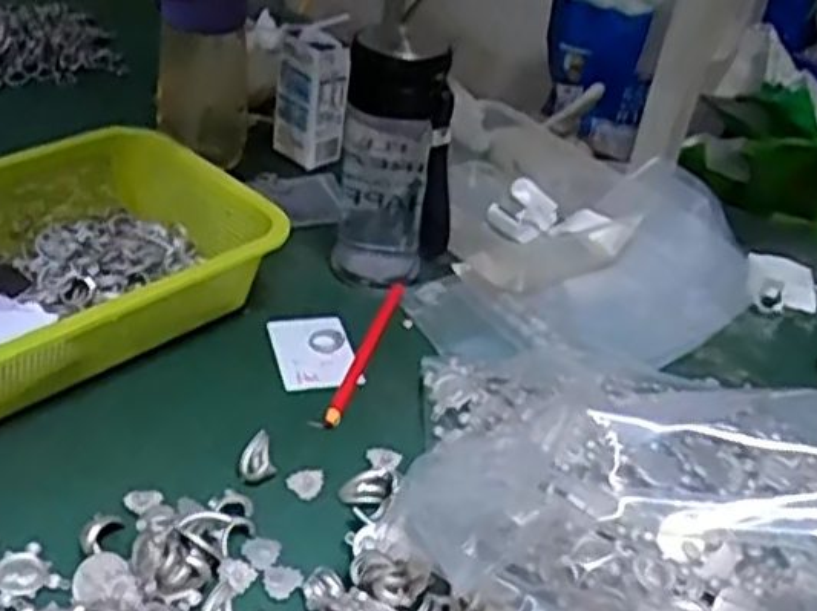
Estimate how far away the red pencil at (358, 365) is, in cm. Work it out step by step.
Edge pixels: (400, 283), (326, 427)
Actual size parallel to the image plane ~ 11.0 cm
Size in the image = sqrt((400 - 326)**2 + (427 - 283)**2) = 162 px
Focal length ~ 960 px
Depth = focal length * actual size / size in the image = 960 * 11.0 / 162 = 65.2 cm
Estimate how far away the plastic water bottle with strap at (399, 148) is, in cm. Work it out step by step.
Edge pixels: (412, 51), (388, 286)
Actual size parallel to the image plane ~ 17.4 cm
Size in the image = sqrt((412 - 388)**2 + (286 - 51)**2) = 236 px
Depth = focal length * actual size / size in the image = 960 * 17.4 / 236 = 70.8 cm
